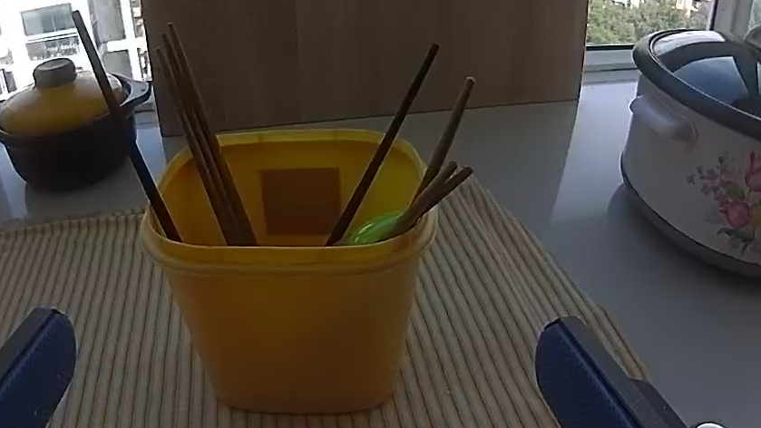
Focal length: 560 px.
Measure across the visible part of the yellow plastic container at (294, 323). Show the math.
Actual size ≈ 17.1 cm
Edge pixels: (287, 130), (287, 412)
Apparent size = 412 - 130 = 282 px
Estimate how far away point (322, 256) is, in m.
0.237
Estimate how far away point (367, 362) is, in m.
0.284
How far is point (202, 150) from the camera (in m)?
0.323
